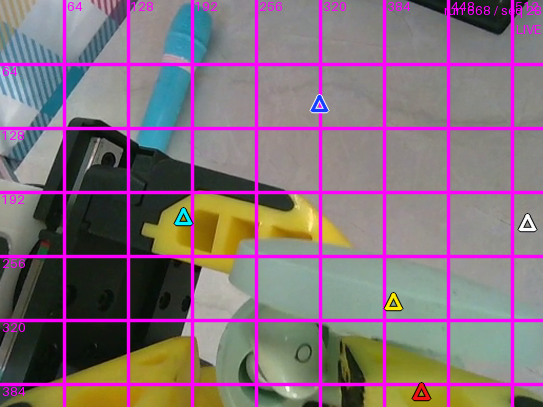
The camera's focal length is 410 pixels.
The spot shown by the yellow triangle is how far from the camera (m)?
0.063m
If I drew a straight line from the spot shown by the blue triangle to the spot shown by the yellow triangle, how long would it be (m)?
0.339m
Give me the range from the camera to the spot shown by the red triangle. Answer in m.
0.071m
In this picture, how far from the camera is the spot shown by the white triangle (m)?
0.289m
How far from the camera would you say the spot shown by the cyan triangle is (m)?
0.108m
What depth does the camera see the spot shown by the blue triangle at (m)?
0.384m
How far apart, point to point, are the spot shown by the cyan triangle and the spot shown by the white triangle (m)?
0.271m
